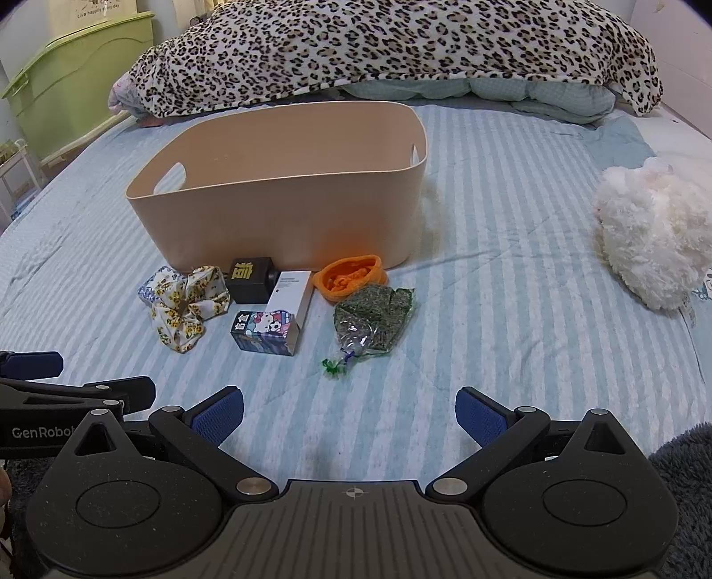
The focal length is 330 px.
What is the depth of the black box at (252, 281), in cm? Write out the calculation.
Real size ≈ 4.3 cm
Opposite edges: (252, 257), (252, 303)
Size in pixels = 303 - 257 = 46 px
Depth = focal length · real size / size in pixels = 330 · 4.3 / 46 = 30.8 cm
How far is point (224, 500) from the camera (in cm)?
5.6
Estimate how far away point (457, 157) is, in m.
0.459
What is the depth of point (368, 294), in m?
0.260
